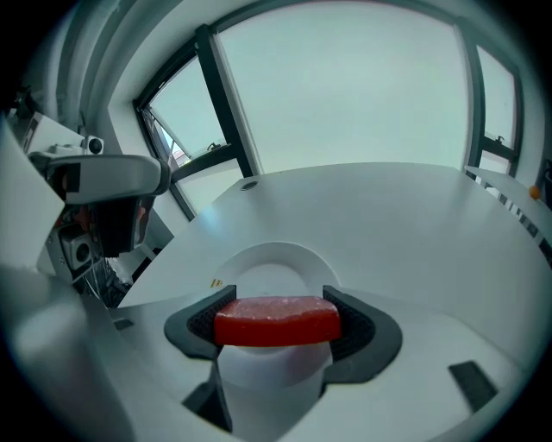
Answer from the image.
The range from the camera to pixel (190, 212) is 0.85 meters.
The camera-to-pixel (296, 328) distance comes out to 0.06 meters.
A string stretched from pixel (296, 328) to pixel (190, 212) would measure 1.02 meters.
